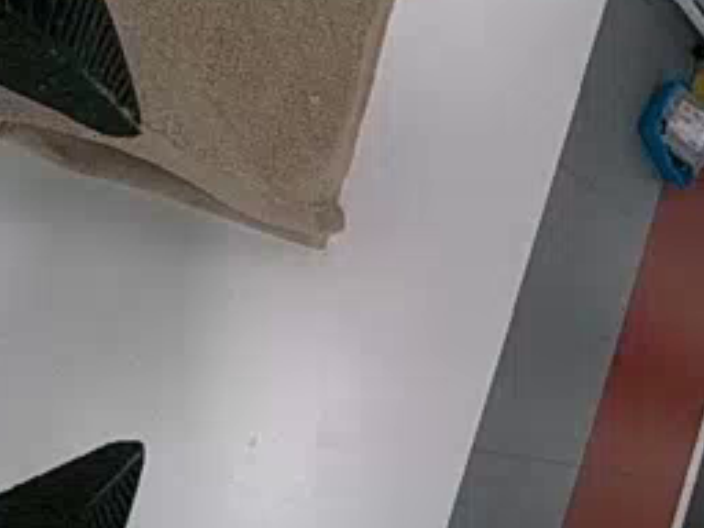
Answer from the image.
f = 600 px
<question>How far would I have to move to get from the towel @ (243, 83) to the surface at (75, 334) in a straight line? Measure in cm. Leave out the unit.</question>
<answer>13</answer>
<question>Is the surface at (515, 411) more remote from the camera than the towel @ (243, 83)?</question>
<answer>yes</answer>
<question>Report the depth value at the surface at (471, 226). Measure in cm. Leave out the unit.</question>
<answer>36</answer>
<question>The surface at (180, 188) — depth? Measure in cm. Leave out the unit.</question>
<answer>24</answer>
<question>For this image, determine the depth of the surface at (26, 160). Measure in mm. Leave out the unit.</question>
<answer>223</answer>
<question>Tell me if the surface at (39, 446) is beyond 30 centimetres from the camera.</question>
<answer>no</answer>
